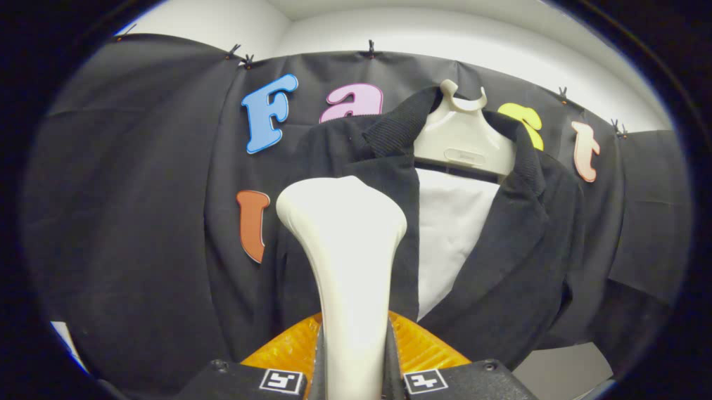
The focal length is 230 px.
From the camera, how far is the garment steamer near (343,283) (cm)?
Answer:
11.1 centimeters
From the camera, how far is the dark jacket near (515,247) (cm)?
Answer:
17.7 centimeters
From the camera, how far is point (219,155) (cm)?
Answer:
67.5 centimeters
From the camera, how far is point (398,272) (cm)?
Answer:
19.4 centimeters
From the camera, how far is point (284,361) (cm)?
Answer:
6.9 centimeters
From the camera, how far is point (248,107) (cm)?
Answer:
71.1 centimeters
